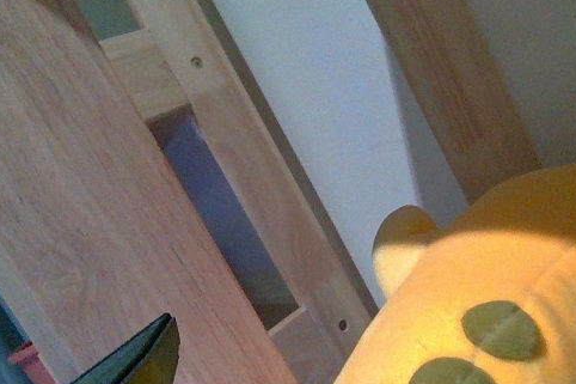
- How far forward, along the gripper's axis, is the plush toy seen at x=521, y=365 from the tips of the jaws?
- About 0.8cm along the axis.
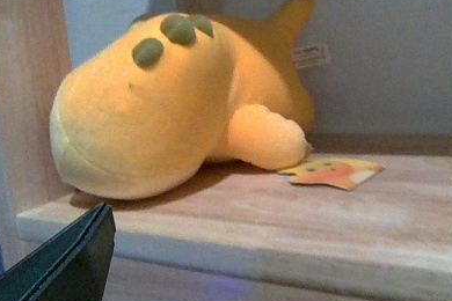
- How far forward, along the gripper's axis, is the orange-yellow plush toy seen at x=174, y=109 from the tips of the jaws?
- About 17.2cm along the axis.
